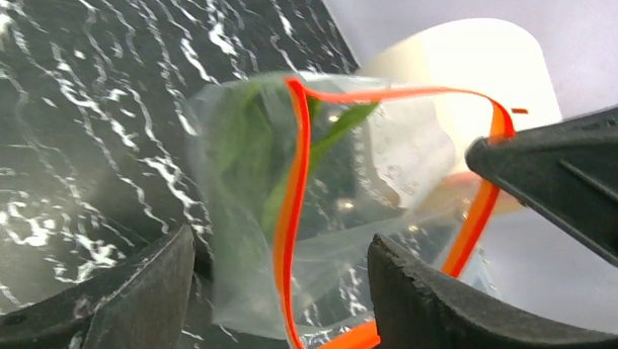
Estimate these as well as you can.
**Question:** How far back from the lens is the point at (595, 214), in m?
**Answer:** 0.202 m.

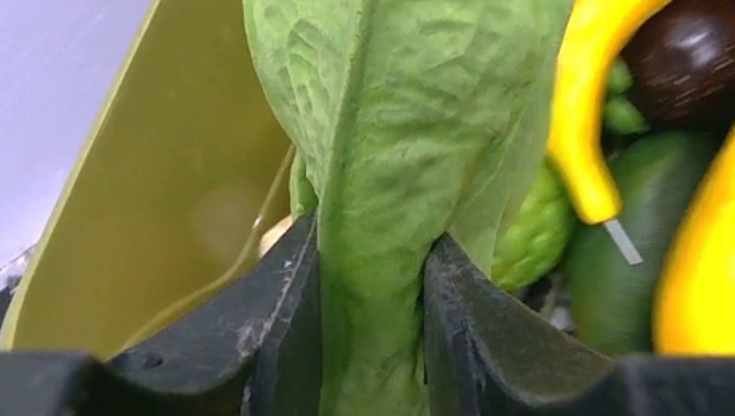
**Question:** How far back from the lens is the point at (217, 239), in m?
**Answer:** 0.322 m.

